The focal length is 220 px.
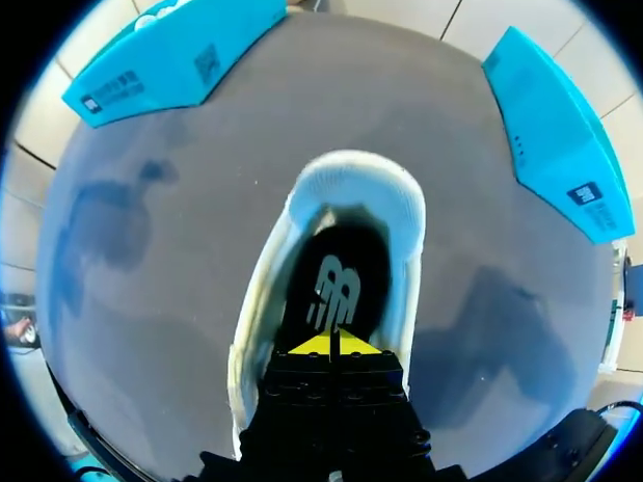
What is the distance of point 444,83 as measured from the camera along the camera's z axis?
217mm

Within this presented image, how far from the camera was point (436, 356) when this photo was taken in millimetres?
156

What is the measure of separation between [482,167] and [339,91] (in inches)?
7.27

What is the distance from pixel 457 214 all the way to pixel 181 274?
0.264 meters

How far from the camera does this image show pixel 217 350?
157mm

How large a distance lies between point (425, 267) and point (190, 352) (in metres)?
0.225

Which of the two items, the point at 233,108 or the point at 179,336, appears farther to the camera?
the point at 233,108

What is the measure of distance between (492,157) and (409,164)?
0.131 m

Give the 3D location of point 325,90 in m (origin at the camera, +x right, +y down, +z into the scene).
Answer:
(0.002, -0.169, 0.204)

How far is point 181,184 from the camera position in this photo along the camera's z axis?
0.183 metres

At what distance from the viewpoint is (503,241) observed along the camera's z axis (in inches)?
6.92

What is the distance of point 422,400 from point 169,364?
247 mm

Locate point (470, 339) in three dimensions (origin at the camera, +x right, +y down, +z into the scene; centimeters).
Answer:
(14.1, 9.3, 15.9)

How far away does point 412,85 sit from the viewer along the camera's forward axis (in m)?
0.211

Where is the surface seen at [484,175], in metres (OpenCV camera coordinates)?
(0.183, -0.078, 0.190)

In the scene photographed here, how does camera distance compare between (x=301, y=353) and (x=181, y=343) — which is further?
(x=181, y=343)

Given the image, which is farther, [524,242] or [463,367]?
[524,242]

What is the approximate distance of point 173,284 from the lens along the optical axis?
0.166 metres

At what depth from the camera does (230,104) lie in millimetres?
201

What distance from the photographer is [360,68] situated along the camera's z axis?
0.704 ft

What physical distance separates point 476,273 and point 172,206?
30.2cm

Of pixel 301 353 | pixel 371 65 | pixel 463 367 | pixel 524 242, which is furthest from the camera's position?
pixel 371 65

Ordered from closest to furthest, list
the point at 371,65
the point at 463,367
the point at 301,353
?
the point at 301,353, the point at 463,367, the point at 371,65
